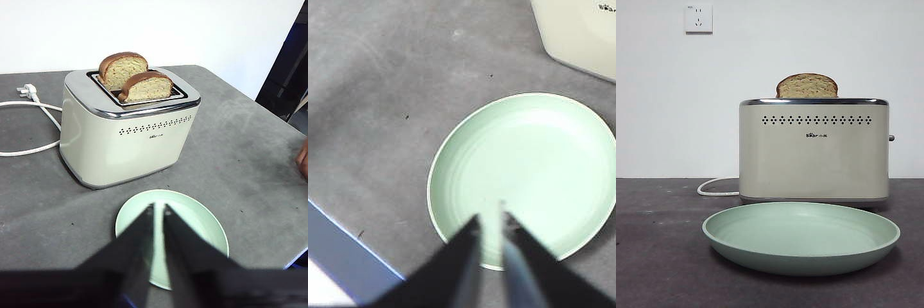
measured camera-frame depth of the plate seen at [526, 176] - 44.0 centimetres.
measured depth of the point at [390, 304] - 8.0 centimetres.
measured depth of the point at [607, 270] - 37.2 centimetres.
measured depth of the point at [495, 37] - 57.5 centimetres.
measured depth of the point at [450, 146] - 47.9 centimetres.
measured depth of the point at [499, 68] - 54.3 centimetres.
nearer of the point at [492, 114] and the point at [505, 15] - The point at [492, 114].
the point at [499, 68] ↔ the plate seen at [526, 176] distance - 16.8 centimetres.
